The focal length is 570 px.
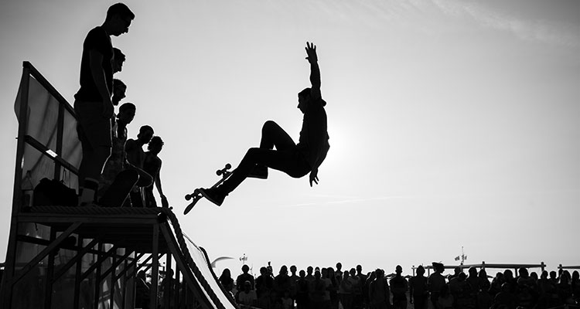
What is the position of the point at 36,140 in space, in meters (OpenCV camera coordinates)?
(-2.36, -0.13, 5.33)

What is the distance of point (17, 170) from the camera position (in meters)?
4.85

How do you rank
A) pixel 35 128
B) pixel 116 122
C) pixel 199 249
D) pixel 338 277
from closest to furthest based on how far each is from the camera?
pixel 35 128 → pixel 116 122 → pixel 199 249 → pixel 338 277

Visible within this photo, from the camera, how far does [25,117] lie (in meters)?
4.96

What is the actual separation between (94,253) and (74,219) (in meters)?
2.80

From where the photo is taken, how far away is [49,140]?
587 cm

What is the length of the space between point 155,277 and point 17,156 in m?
1.63

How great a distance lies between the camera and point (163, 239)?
627 cm

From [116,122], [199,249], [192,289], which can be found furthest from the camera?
[199,249]

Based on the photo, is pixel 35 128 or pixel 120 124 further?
pixel 120 124

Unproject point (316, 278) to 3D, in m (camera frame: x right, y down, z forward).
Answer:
(0.67, 3.10, 14.27)

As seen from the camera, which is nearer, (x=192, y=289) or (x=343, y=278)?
(x=192, y=289)

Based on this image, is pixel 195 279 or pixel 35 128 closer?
pixel 195 279

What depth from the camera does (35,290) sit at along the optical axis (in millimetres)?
5523

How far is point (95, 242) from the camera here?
20.3 feet

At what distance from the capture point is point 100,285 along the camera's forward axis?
27.0ft

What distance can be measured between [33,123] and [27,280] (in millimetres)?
1439

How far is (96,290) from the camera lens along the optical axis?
7527mm

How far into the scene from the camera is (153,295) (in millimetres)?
4453

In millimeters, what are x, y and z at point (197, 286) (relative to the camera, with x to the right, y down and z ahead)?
(-716, 1022, 4426)

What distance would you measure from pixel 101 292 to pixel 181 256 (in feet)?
14.4

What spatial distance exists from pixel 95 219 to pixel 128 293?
617 cm

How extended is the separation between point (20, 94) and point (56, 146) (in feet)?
4.01
